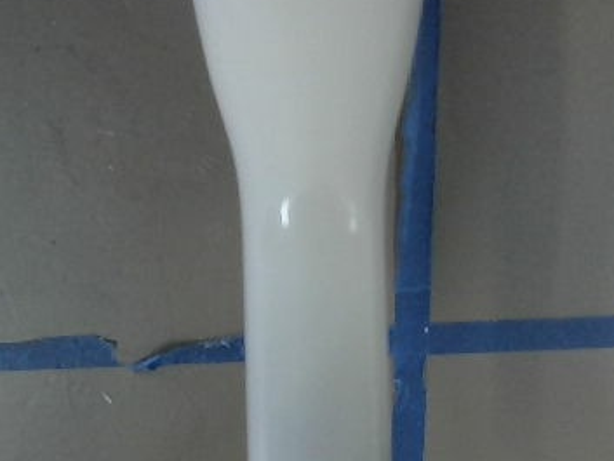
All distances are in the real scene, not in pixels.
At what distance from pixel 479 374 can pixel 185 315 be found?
8.6 cm

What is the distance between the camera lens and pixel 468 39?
20.6 centimetres

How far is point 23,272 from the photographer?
21.5cm

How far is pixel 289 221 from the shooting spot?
13.3 centimetres

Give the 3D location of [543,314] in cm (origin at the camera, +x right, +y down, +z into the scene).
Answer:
(6.6, 2.4, 23.0)

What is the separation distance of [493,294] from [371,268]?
0.100 m

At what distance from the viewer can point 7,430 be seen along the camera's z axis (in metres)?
0.229

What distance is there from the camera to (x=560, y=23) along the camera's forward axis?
0.679 feet

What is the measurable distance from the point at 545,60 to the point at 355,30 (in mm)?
93

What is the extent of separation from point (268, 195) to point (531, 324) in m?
0.123

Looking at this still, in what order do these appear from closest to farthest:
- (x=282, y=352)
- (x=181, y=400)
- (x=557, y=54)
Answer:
(x=282, y=352) < (x=557, y=54) < (x=181, y=400)

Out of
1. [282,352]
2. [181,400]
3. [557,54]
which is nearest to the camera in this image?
[282,352]

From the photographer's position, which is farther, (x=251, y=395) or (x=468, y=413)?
(x=468, y=413)

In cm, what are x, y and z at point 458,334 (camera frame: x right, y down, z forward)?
(4.3, 3.0, 23.0)

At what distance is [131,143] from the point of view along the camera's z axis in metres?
0.208

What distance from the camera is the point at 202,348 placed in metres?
0.226

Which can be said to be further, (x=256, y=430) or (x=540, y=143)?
(x=540, y=143)

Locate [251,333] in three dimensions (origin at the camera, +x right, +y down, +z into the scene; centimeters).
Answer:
(-0.9, 1.8, 13.6)

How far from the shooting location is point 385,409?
136 millimetres

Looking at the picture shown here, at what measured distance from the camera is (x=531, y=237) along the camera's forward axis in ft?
0.732

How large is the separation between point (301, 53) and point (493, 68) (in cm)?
9.1

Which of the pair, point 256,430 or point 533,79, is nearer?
point 256,430

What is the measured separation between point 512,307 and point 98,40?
132mm
